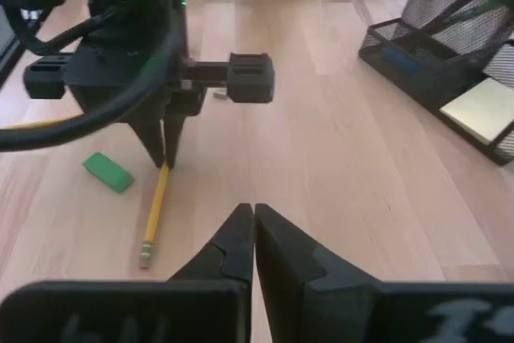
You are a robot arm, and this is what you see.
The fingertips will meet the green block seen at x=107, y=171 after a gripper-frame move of 11.9 cm left, 4.5 cm down and 16.6 cm forward.
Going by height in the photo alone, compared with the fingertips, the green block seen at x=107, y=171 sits higher.
